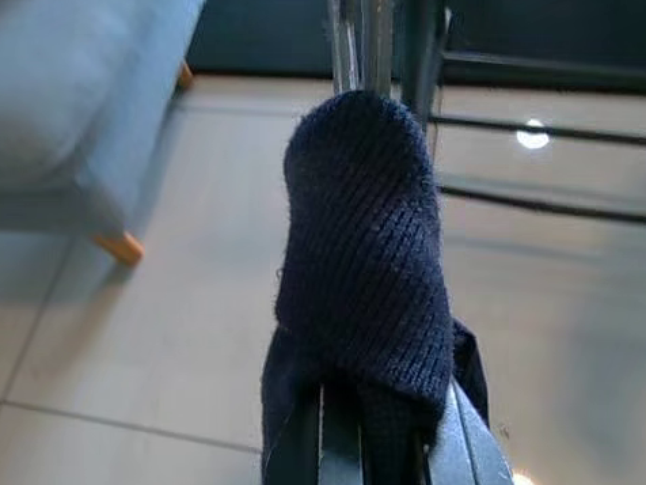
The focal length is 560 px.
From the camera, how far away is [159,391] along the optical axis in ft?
2.736

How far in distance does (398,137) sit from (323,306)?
1.06 inches

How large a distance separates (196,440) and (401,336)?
31.24 inches

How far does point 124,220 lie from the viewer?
771 mm

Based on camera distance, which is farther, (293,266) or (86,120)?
(86,120)

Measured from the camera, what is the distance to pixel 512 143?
2.940ft

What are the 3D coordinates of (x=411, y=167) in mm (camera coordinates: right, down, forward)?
(13, -11, 81)

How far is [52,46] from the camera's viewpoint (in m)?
0.668

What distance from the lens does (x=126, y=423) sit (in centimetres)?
81.8

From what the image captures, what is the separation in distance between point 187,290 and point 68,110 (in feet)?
1.206

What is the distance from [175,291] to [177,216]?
0.466ft

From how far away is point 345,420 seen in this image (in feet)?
0.243

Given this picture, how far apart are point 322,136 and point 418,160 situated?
15mm

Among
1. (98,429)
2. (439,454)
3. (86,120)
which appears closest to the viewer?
(439,454)

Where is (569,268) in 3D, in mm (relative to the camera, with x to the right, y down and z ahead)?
(362, 38, 796)

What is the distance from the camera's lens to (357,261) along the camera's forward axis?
0.077 meters

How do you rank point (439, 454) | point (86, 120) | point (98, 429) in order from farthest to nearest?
1. point (98, 429)
2. point (86, 120)
3. point (439, 454)

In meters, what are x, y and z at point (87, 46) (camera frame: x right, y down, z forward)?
(-0.278, -0.231, 0.669)

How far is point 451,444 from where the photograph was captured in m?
0.073

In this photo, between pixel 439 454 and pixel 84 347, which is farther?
pixel 84 347

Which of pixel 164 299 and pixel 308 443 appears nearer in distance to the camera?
pixel 308 443

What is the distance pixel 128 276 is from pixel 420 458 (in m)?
0.929

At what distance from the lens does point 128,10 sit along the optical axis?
0.699 meters
